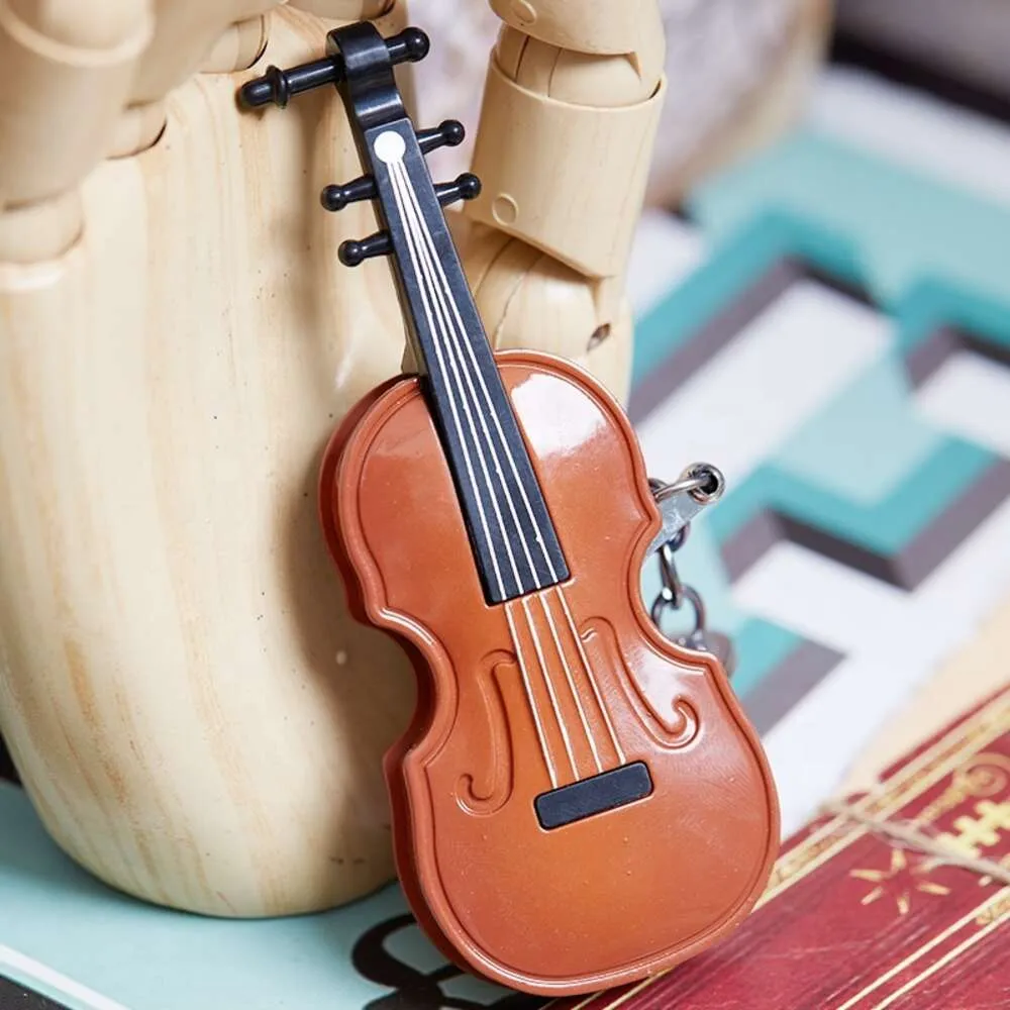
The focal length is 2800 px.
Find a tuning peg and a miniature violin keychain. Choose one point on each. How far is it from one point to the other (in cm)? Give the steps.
Tuning peg: at (325, 69), depth: about 26.3 cm
Miniature violin keychain: at (524, 616), depth: about 27.3 cm
Difference in the image plane: about 5.5 cm
Depth difference = 27.3 - 26.3 = 1.0 cm
Distance = sqrt(difference in the image plane^2 + depth difference^2) = sqrt(5.5^2 + 1.0^2) = 5.6 cm
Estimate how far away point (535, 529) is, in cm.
27.2
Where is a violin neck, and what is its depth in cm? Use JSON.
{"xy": [463, 376], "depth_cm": 26.9}
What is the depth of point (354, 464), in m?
0.27
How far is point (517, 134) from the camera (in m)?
0.28
